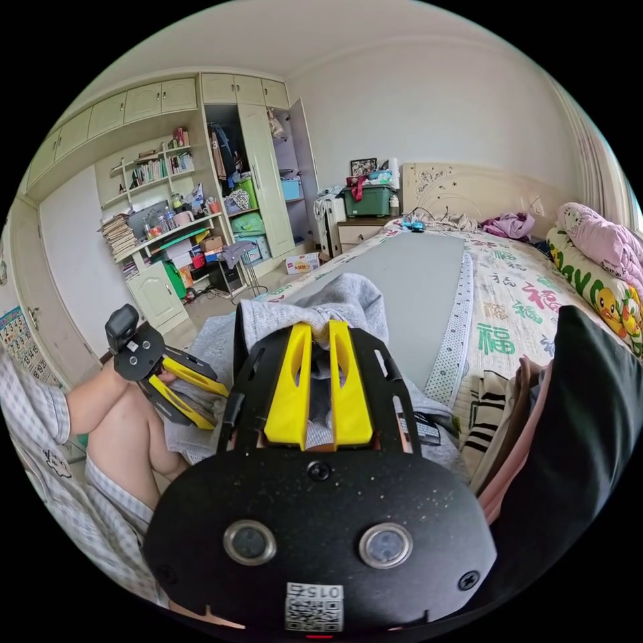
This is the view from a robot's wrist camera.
range to the surface at (402, 353):
0.42 m
range to the surface at (376, 230):
2.00 m
range to the surface at (376, 190):
1.98 m
range to the surface at (307, 185):
2.86 m
range to the surface at (299, 181):
2.86 m
range to the surface at (323, 201):
2.24 m
the surface at (376, 230)–the surface at (376, 190) distance:
0.60 m
the surface at (191, 242) range from camera:
2.30 m
